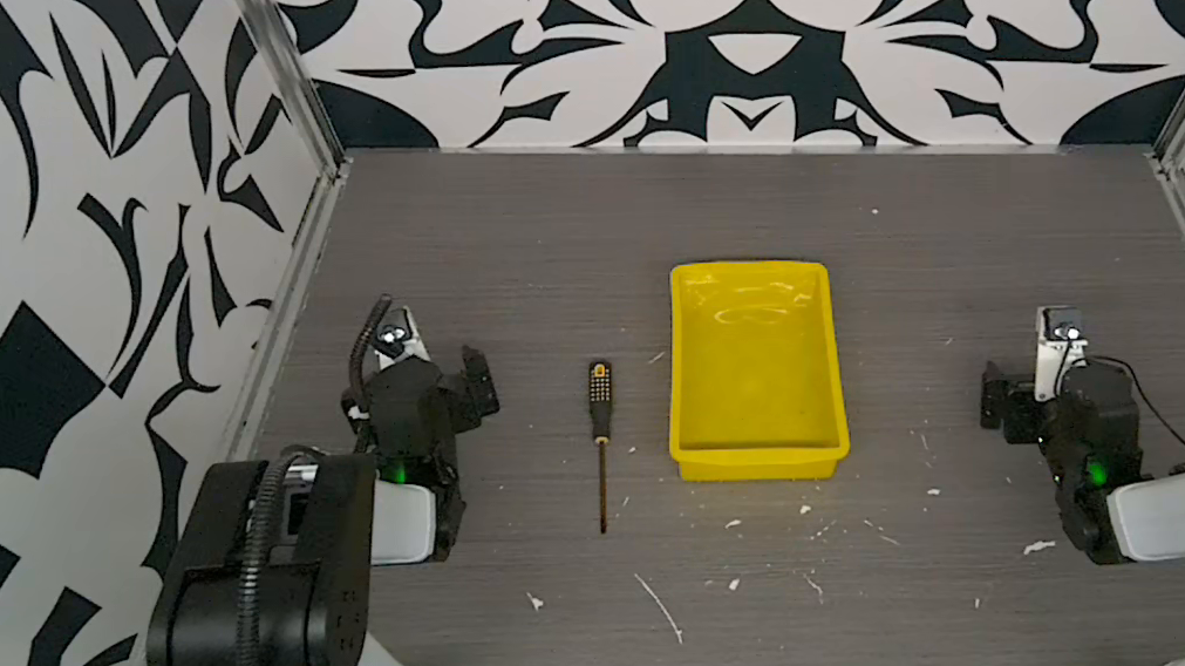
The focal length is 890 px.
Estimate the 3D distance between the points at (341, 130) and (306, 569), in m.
0.914
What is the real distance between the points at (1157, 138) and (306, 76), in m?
1.181
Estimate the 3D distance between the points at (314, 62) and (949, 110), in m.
0.858
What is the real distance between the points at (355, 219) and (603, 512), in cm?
57.1
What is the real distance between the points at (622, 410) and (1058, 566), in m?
0.472
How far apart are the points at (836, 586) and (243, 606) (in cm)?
57.5
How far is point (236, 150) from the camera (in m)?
1.060
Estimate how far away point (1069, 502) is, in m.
0.741
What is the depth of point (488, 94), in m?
1.204
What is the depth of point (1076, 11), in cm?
111.7
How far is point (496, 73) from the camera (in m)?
1.181
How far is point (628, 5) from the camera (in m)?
1.113
